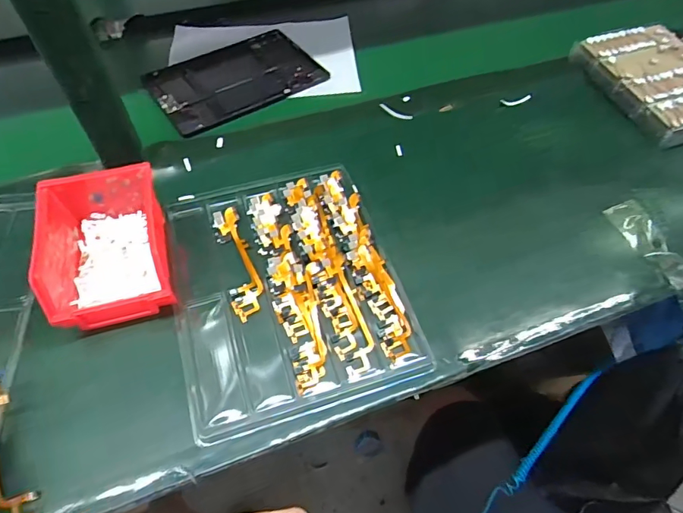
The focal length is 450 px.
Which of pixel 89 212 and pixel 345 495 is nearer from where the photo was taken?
pixel 89 212

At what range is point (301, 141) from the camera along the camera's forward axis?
0.595 metres

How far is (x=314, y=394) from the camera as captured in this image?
15.66 inches

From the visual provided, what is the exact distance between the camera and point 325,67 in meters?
0.691

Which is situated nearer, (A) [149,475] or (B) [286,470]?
(A) [149,475]

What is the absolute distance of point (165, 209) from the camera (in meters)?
0.503

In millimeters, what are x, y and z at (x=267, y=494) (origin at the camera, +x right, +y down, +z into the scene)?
(-167, 538, 1011)

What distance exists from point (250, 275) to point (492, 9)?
1.415 meters

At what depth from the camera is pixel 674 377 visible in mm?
528

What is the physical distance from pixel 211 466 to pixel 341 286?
0.197m

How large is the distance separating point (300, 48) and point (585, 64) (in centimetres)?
44.9

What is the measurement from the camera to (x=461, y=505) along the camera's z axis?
60.4 centimetres

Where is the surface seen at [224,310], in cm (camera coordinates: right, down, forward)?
(-11.5, 5.3, 43.9)

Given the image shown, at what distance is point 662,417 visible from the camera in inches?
22.11

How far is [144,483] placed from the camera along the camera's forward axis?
1.161 ft

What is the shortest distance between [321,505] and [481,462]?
0.570m

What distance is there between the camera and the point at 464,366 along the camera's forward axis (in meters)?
0.421

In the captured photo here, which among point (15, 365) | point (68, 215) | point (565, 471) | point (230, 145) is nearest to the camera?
point (15, 365)

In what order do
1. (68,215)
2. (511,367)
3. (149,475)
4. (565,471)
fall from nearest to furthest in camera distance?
1. (149,475)
2. (68,215)
3. (565,471)
4. (511,367)

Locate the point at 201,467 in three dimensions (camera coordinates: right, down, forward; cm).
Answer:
(-11.4, 17.2, 36.5)

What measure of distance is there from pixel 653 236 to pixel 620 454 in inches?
12.21

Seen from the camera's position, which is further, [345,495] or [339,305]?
[345,495]

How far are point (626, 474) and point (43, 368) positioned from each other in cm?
72.7
